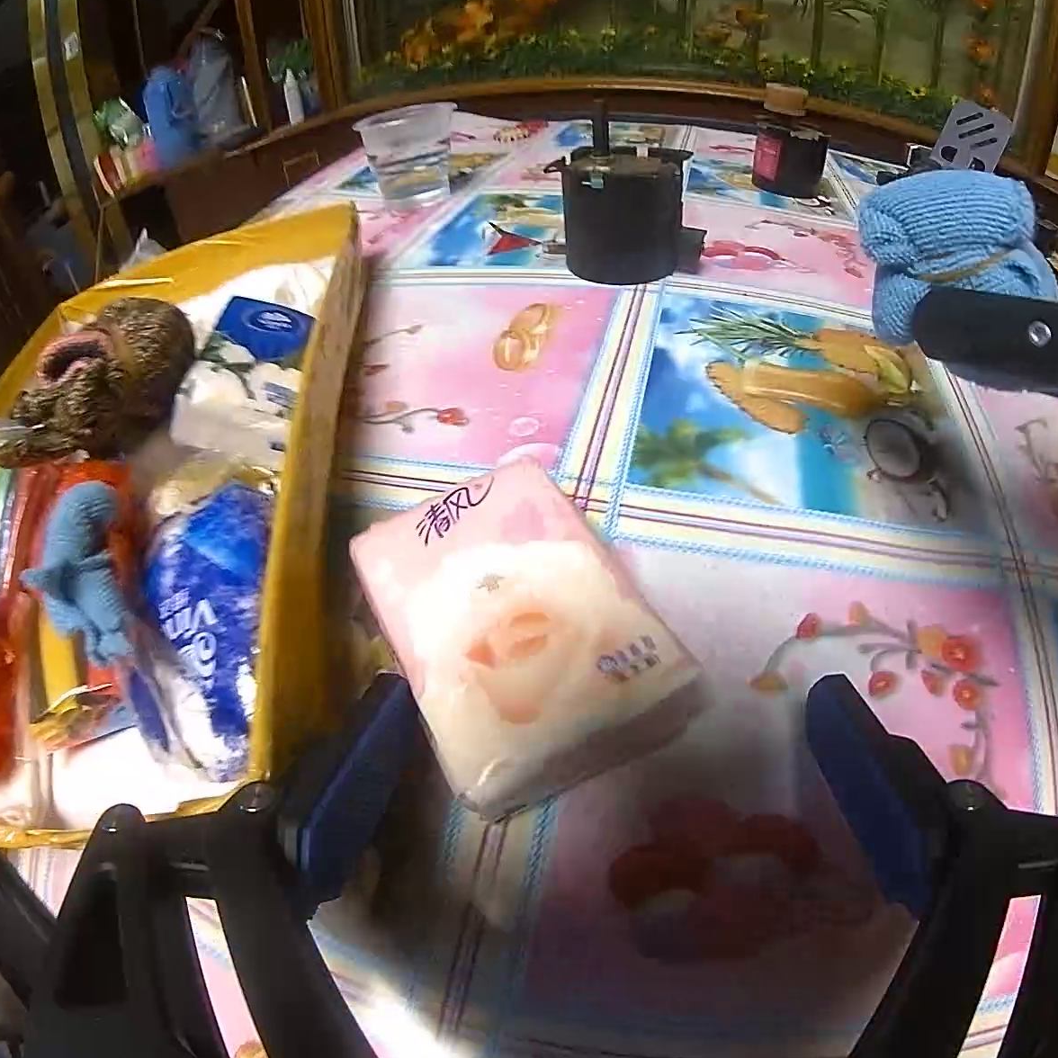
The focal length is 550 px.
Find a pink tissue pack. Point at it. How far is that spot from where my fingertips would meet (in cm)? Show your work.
Where the fingertips would meet: at (611, 671), depth ≈ 13.1 cm
Pink tissue pack: at (537, 662), depth ≈ 11.0 cm
Forward = object depth - fingertip depth = 11.0 - 13.1 = -2.1 cm
Right of the fingertips ≈ -1.5 cm
Down from the fingertips ≈ -0.7 cm
Distance = √(forward² + right² + down²) = √((-2.1)² + (-1.5)² + (-0.7)²) = 2.7 cm
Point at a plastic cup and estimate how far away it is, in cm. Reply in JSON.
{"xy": [407, 143], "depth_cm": 30.6}
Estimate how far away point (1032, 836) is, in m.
0.054
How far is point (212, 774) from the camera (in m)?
0.090
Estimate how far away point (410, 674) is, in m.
0.110
